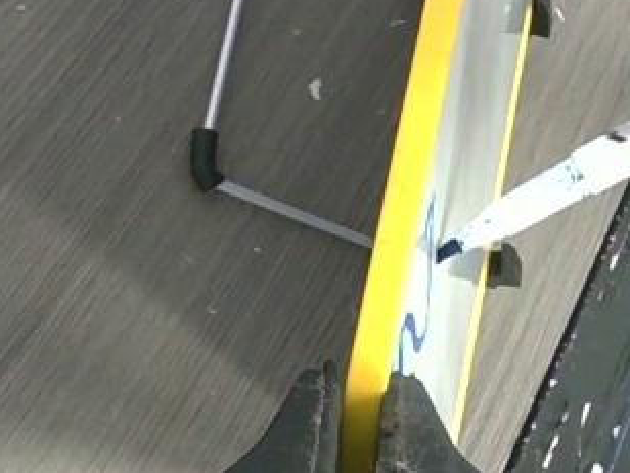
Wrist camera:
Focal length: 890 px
Prompt: Estimate the camera's range to the point at 318,109.
A. 0.411m B. 0.235m C. 0.720m
Response: A.

Prompt: Does the gap between the lens and the point at 150,334 exceed 0.22m?
A. No B. Yes
Response: B.

Prompt: What distance separates the point at 336,144 from the point at 150,334?
A. 0.217m B. 0.127m C. 0.074m D. 0.370m
Response: B.

Prompt: Of the two, the point at 596,273 and the point at 336,144, which one is farther back?
A. the point at 336,144 B. the point at 596,273
Response: B.

Prompt: How far apart, point to point, are the point at 318,109 and the point at 250,209?
A. 0.062m B. 0.105m C. 0.179m D. 0.305m
Response: A.

Prompt: Is the point at 103,428 or is the point at 326,23 the farther one from the camera?
A. the point at 103,428 B. the point at 326,23
Response: B.

Prompt: How much distance separates the camera from the point at 250,209?
A. 0.136m B. 0.229m C. 0.081m D. 0.384m
Response: D.

